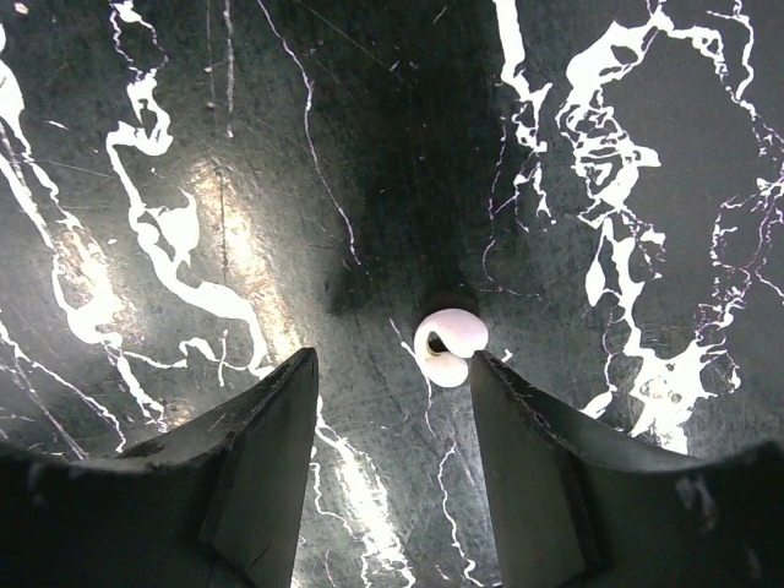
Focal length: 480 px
Is the arm lined up on the white earbud, give or take 38 millimetres?
Yep
Forward distance along the gripper's axis, fingertips to the white earbud, in millimeters? Digits only.
14
